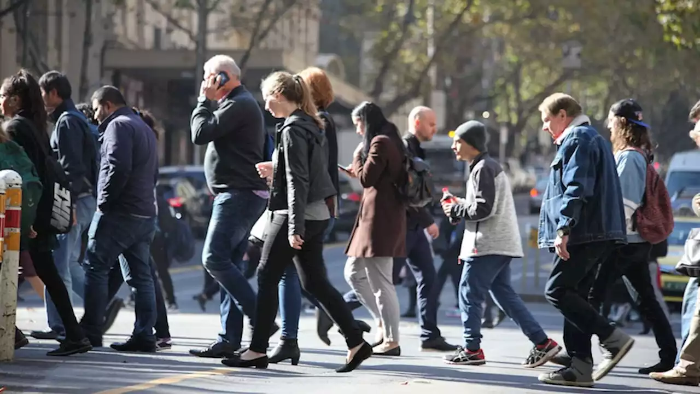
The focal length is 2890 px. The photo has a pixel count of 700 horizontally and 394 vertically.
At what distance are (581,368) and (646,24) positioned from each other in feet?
151

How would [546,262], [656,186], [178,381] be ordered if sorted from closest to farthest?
[178,381] → [656,186] → [546,262]

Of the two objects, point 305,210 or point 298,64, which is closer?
point 305,210

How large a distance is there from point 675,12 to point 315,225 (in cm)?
2598

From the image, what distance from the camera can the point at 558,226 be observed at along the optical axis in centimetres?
1658

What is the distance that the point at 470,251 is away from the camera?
19250 millimetres

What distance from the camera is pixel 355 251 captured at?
19.7m

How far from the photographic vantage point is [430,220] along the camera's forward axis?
844 inches

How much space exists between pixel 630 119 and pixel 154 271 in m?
3.98

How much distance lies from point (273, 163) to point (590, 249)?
1.98m

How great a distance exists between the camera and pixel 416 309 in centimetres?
2978

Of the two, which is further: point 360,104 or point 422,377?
point 360,104

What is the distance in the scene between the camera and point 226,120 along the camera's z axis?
18047 millimetres

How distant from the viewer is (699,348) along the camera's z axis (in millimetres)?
17625

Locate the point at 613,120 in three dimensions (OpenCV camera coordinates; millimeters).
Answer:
(1741, -508, 19125)

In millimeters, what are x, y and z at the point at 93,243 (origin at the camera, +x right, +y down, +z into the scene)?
(-1657, 302, 18703)

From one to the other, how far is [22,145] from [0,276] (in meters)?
1.12

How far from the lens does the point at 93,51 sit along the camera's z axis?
65.6m

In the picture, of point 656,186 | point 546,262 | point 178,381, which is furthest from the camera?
point 546,262

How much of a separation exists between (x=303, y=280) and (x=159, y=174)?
106 feet

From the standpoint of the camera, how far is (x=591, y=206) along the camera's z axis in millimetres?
16734

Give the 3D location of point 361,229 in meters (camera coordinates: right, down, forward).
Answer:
(0.08, 0.22, 19.84)

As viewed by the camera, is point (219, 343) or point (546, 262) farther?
point (546, 262)
